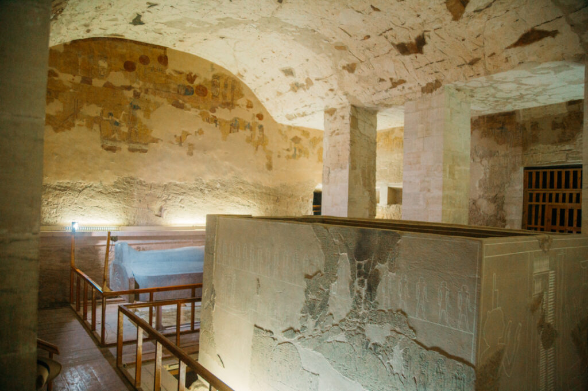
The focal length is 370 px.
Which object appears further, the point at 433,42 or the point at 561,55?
the point at 433,42

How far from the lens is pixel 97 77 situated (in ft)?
22.5

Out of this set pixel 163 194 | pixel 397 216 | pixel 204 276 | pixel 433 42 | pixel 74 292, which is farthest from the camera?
pixel 397 216

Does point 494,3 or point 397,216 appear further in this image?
point 397,216

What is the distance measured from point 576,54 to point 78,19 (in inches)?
263

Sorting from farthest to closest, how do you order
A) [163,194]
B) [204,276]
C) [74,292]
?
[163,194] > [74,292] > [204,276]

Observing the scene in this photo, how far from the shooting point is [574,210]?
631 centimetres

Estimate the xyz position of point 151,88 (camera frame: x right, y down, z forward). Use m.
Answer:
(-2.83, -2.13, 7.41)

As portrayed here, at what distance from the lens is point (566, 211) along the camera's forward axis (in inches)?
250

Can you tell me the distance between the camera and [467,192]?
579 cm

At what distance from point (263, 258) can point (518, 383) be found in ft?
5.92

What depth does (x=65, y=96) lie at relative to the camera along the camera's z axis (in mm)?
6562

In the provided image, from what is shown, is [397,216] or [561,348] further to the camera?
[397,216]

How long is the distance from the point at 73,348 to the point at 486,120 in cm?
757

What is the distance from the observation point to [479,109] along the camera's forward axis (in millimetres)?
6586

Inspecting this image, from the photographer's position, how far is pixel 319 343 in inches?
96.9

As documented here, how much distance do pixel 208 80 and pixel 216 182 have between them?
86.8 inches

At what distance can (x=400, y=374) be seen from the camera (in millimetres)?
1974

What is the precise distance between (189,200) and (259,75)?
3.01 meters

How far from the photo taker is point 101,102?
6898 mm

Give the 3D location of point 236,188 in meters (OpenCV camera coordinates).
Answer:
(-1.30, -0.16, 8.50)

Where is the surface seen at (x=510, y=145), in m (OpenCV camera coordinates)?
(4.01, -0.93, 6.91)

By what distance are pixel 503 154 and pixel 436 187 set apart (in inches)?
96.2
